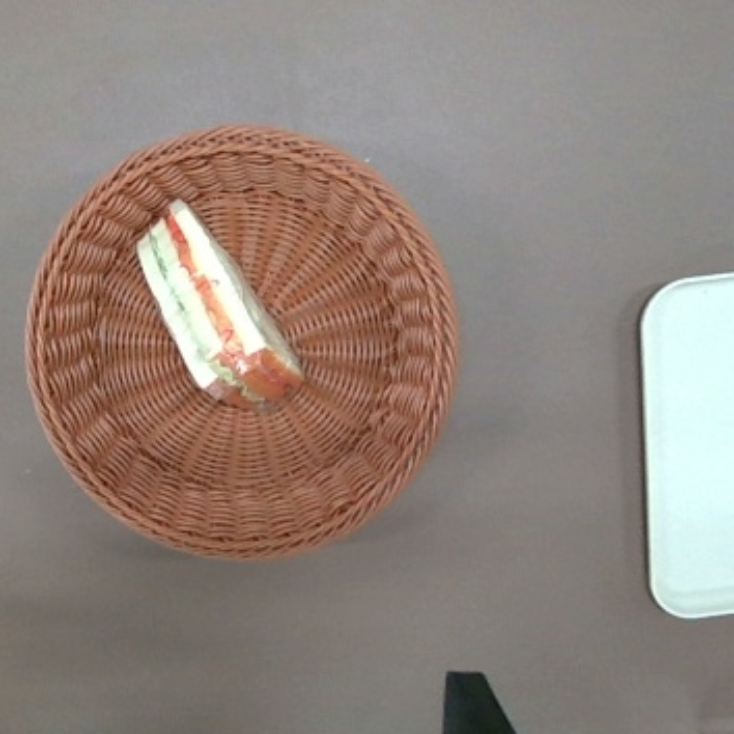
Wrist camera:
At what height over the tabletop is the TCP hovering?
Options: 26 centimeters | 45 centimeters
45 centimeters
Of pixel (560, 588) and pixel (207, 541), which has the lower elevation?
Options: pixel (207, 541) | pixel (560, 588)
pixel (560, 588)
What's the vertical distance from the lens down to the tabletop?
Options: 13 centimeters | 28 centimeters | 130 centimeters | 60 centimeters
60 centimeters
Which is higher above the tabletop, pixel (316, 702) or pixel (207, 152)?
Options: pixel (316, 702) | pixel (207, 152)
pixel (207, 152)
